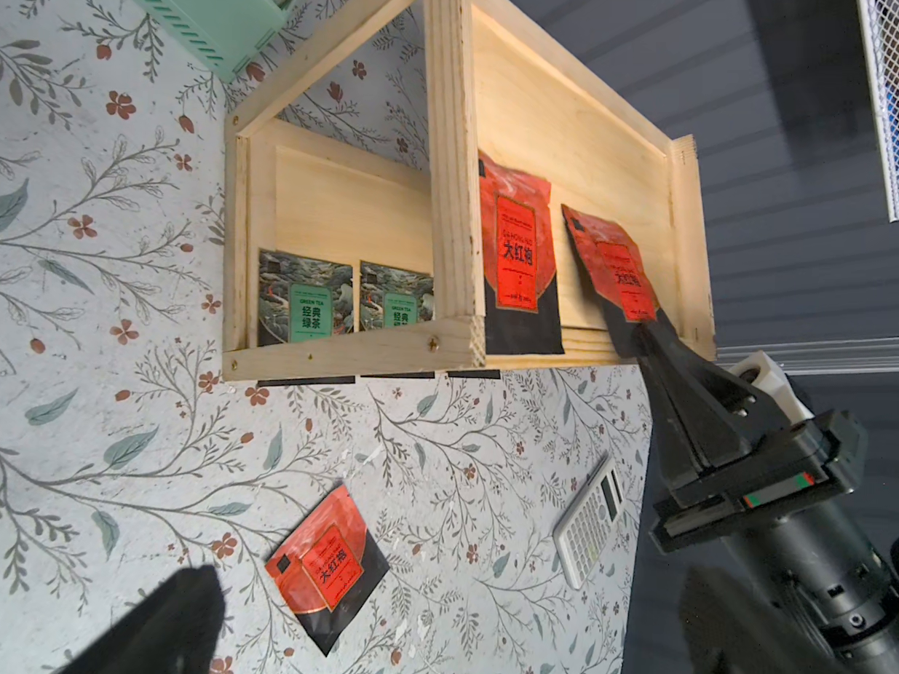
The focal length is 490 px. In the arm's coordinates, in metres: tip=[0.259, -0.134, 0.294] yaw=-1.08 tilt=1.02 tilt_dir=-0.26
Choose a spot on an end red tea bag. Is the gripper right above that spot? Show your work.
End red tea bag: at (327, 567)
Where the gripper would land: (83, 480)
Gap right in the image: about 0.162 m
Gap up in the image: about -0.072 m
Image right, in the arm's axes = (cos(yaw), sin(yaw)) = (cos(-1.08), sin(-1.08)) = (0.471, -0.882)
Image up, in the arm's axes = (-sin(yaw), cos(yaw)) = (0.882, 0.471)
Move = gap right * image right + gap up * image up = 0.162 * (0.471, -0.882) + (-0.072) * (0.882, 0.471) = (0.013, -0.177) m
New position = tip + move = (0.259, -0.134) + (0.013, -0.177) = (0.272, -0.311) m
Length of the move = sqrt(0.013^2 + (-0.177)^2) = 0.177 m
Lined up (within 0.02 m)? 0.177 >= 0.02, so no
